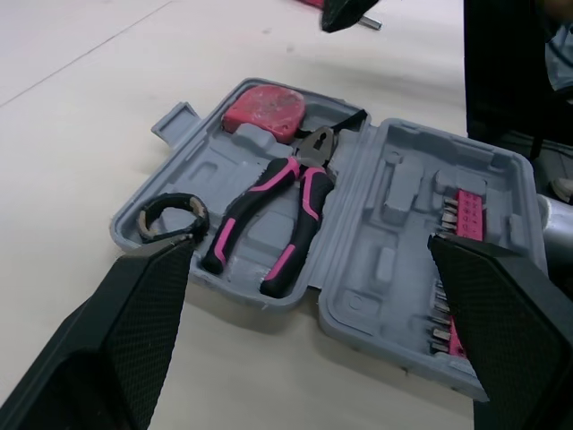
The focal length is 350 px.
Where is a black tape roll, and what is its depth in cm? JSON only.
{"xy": [180, 201], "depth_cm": 22.6}
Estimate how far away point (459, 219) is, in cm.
23.2
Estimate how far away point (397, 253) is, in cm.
22.2
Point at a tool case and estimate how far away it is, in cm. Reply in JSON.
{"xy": [397, 169], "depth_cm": 26.1}
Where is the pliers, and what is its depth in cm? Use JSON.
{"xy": [313, 156], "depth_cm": 26.5}
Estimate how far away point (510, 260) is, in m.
0.073
